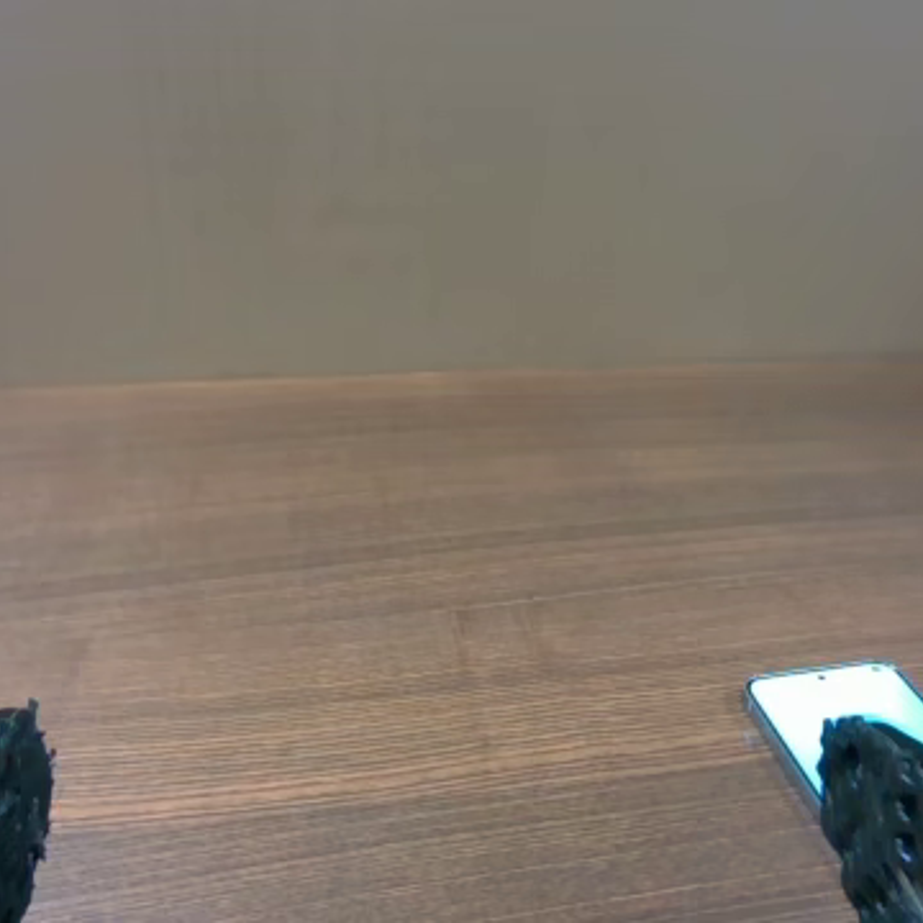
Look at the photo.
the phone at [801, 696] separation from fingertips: 29.4cm
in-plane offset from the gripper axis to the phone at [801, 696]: right 14.5cm, down 16.5cm
